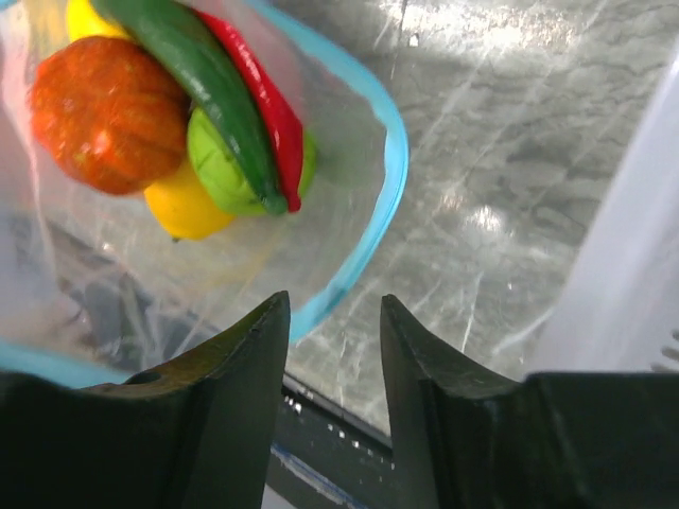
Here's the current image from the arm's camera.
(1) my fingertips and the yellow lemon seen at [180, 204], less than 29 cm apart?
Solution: Yes.
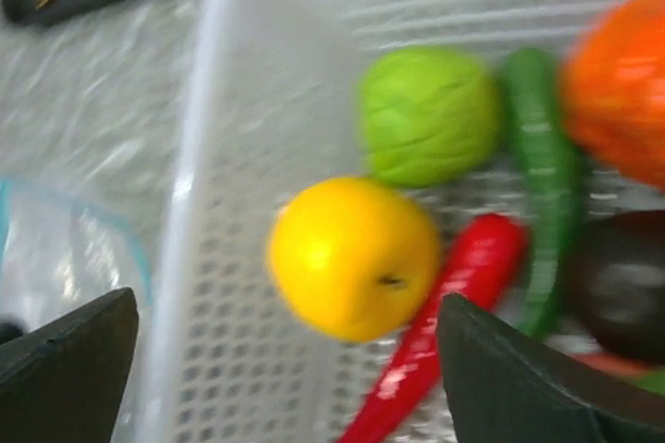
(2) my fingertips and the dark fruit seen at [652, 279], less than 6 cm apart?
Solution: No.
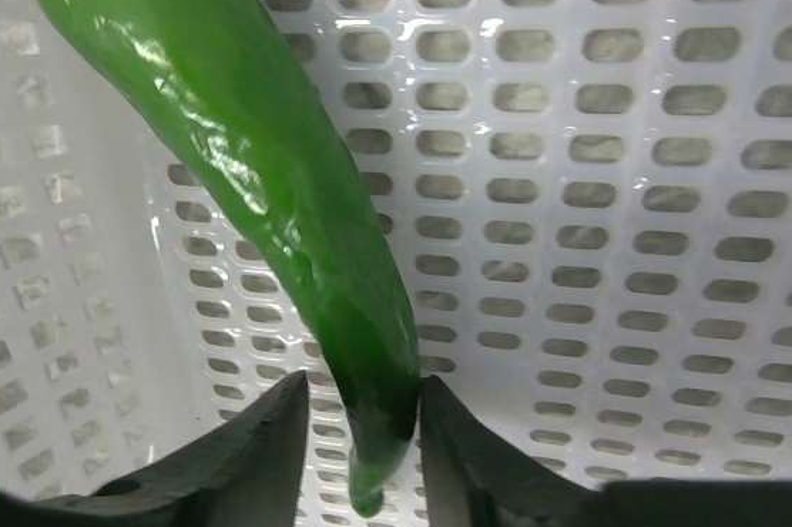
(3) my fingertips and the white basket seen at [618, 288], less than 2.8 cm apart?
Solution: No.
